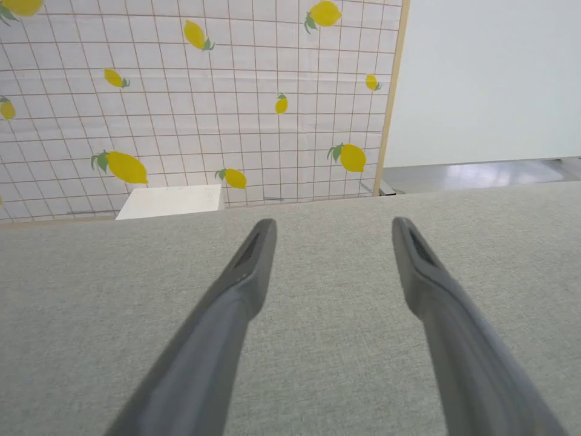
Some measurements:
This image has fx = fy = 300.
Question: Which is nearer in depth, the point at column 376, row 338 or the point at column 69, row 108?
(1) the point at column 376, row 338
(2) the point at column 69, row 108
Answer: 1

Question: What's the distance from my viewpoint to the point at column 274, row 383?
(1) 3.4 inches
(2) 13.1 inches
(3) 6.6 inches
Answer: 3

Question: From the camera's point of view, which is nearer: the point at column 315, row 369 or the point at column 406, row 267?
(1) the point at column 406, row 267
(2) the point at column 315, row 369
Answer: 1

Question: how much behind the point at column 219, row 215 is the point at column 26, row 170
(1) 16.8 inches
(2) 51.6 inches
(3) 90.3 inches
(4) 29.5 inches
Answer: 1

Question: Give the 3D distance separating the point at column 26, row 170 and the point at column 315, row 369.
(1) 35.5 inches
(2) 19.2 inches
Answer: 1

